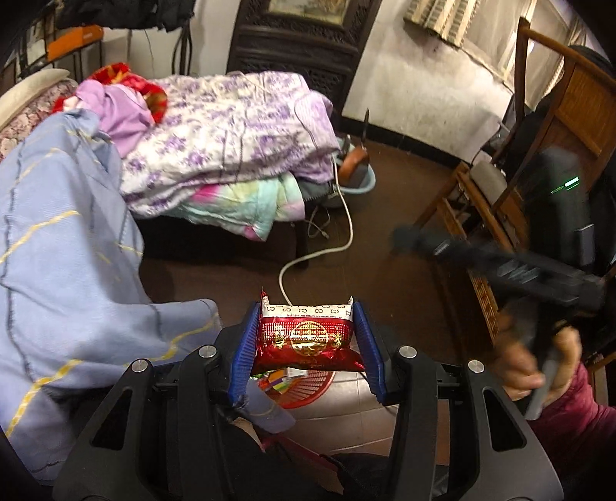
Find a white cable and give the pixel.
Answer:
(351,235)

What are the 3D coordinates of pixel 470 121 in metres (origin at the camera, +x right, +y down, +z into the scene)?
(1.214, -0.934, 1.290)

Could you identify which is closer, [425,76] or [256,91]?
[256,91]

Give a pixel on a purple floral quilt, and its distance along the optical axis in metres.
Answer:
(231, 127), 0.423 metres

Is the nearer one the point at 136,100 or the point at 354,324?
the point at 354,324

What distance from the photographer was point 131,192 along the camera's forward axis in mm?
380

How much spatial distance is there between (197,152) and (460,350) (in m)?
1.027

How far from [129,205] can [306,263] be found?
55.0 cm

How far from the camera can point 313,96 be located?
43.0 cm

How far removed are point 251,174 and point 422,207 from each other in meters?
1.014

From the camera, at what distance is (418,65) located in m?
1.015

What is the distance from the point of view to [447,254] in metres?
0.132

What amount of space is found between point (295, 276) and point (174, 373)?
66.7 centimetres

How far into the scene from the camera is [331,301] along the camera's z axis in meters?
0.715

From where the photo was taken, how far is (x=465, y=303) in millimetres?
846

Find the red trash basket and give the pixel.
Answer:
[308,391]

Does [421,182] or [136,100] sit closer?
[136,100]

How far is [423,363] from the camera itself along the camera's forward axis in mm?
68

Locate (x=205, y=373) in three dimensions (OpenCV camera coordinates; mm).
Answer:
(-35, 42, 66)

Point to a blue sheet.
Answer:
(58, 239)

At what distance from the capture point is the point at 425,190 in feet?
4.213
